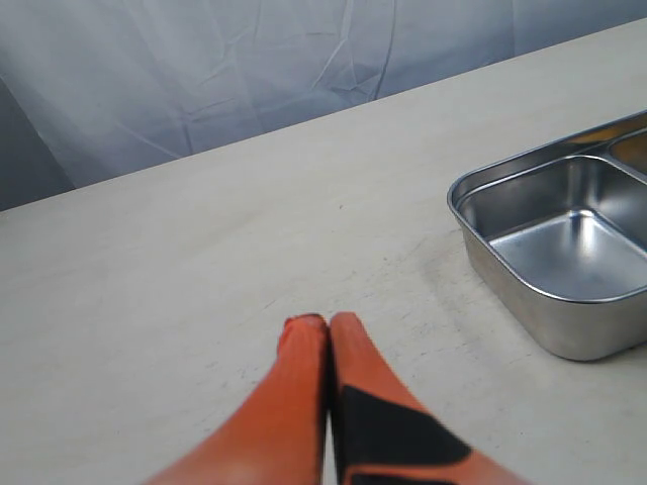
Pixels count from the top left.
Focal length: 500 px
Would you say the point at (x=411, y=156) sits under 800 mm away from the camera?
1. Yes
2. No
1
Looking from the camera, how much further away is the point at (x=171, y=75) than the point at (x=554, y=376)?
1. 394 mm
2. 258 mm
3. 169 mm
1
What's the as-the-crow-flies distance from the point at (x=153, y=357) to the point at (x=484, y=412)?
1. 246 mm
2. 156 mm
1
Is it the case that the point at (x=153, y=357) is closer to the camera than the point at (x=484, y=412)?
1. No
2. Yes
1
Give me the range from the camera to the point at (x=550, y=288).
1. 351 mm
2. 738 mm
1
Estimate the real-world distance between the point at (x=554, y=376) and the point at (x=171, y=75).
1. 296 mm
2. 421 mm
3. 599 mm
3
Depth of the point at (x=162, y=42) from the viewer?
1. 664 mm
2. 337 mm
1
